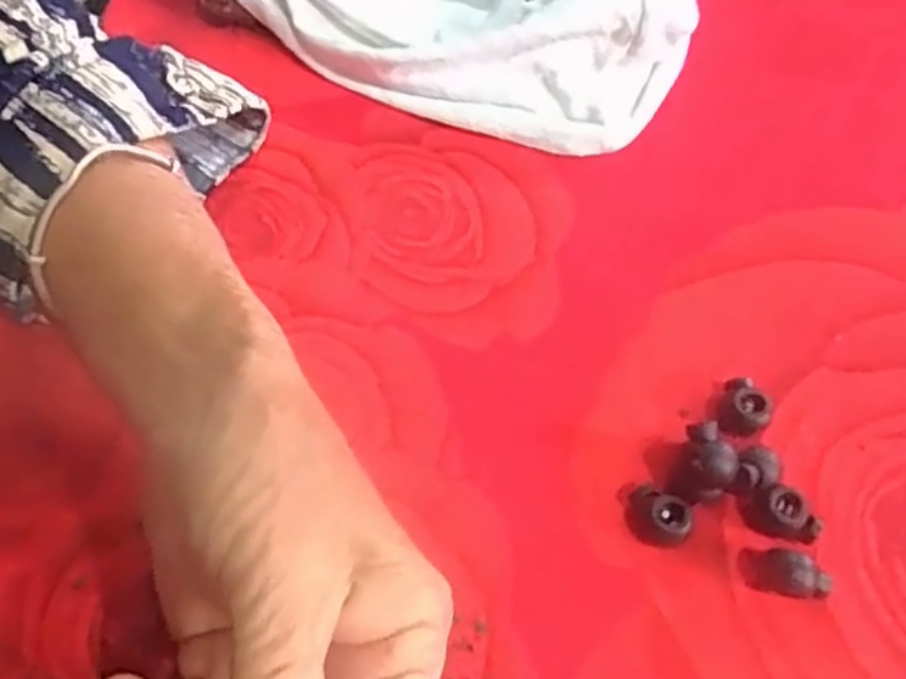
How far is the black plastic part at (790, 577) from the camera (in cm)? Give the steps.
Edges: (739, 560), (831, 583)
Actual size ~ 2.7 cm
Size in the image = sqrt((831 - 739)**2 + (583 - 560)**2) = 95 px
Focal length ~ 850 px
Distance = focal length * actual size / size in the image = 850 * 2.7 / 95 = 24.2 cm
